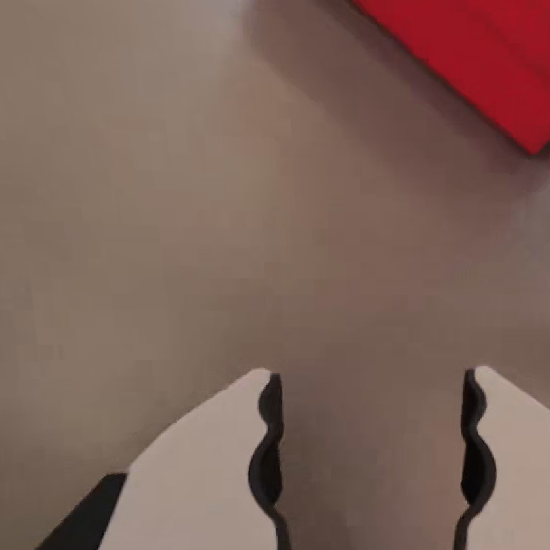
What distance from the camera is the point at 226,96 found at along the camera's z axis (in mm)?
337

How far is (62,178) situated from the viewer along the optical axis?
0.26 m

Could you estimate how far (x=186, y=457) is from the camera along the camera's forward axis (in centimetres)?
9.5

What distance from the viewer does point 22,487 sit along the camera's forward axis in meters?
0.17

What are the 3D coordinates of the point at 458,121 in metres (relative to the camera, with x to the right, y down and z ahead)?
(0.137, -0.106, 0.406)

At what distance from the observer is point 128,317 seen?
225 millimetres

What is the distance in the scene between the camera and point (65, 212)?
25.2 cm

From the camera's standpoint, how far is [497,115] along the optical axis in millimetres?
413

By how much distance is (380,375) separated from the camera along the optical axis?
0.778 ft

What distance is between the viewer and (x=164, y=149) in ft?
0.97
